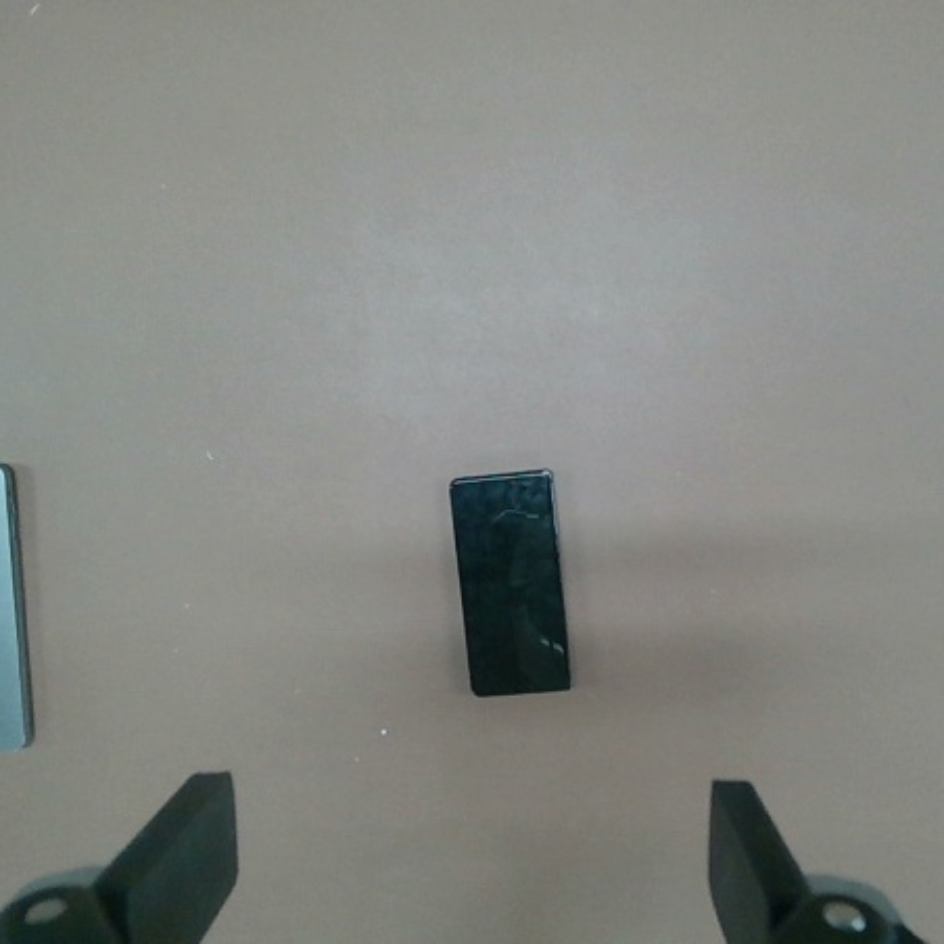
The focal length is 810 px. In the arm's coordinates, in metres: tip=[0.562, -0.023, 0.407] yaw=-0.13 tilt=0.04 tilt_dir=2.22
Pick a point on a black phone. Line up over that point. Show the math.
Black phone: pixel (508, 548)
Going straight down, the gripper lands at: (530, 540)
Gap right in the image ≈ -0.015 m
Gap up in the image ≈ -0.005 m
Image right, in the arm's axes = (cos(yaw), sin(yaw)) = (cos(-0.13), sin(-0.13)) = (0.992, -0.130)
Image up, in the arm's axes = (-sin(yaw), cos(yaw)) = (0.130, 0.992)
Move = gap right * image right + gap up * image up = -0.015 * (0.992, -0.130) + (-0.005) * (0.130, 0.992) = (-0.016, -0.003) m
Goal = tip + move = (0.562, -0.023) + (-0.016, -0.003) = (0.546, -0.026) m
Distance to move = sqrt((-0.016)^2 + (-0.003)^2) = 0.016 m
Lined up to begin with (within 0.02 m)? 0.016 < 0.02, so yes
